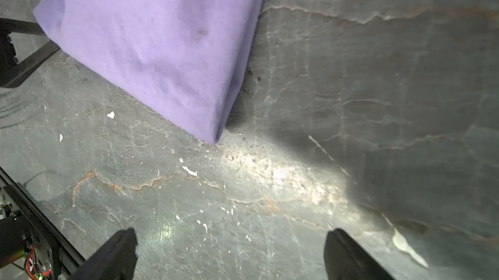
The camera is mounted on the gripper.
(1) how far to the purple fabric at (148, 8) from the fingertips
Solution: 111 millimetres
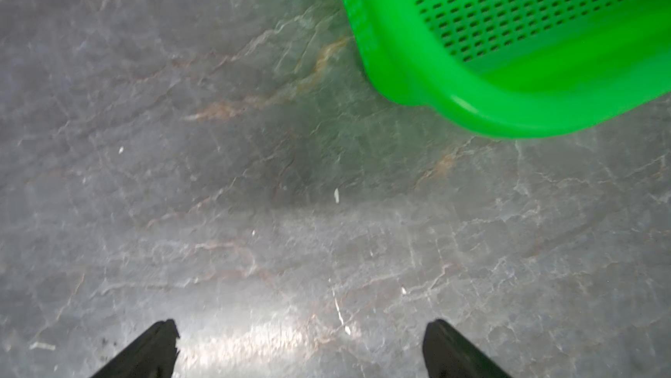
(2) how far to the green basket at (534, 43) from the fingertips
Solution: 255 millimetres
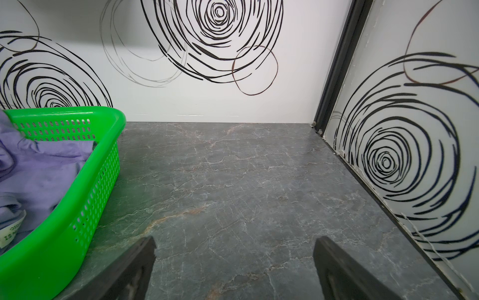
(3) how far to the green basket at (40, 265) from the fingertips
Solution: 169 millimetres
